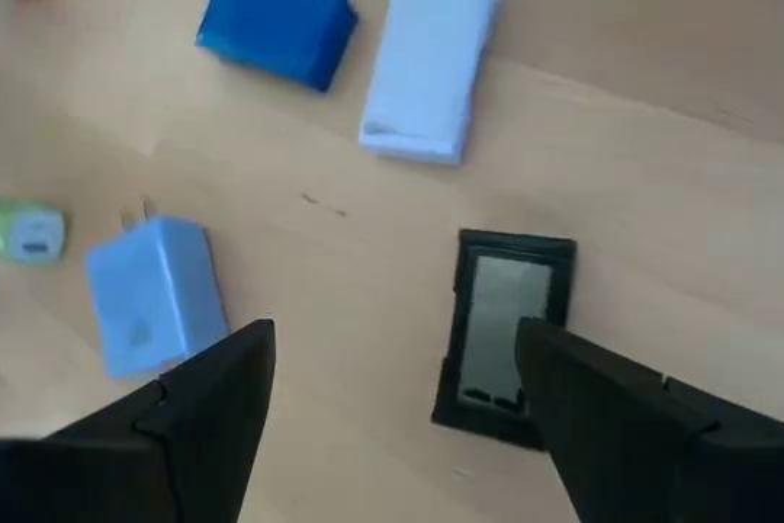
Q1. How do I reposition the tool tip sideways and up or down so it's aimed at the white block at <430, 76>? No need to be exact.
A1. Right 1 centimetre; up 6 centimetres

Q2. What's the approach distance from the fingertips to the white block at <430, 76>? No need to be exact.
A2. 7 centimetres

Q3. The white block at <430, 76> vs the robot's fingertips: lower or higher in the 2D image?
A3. Higher

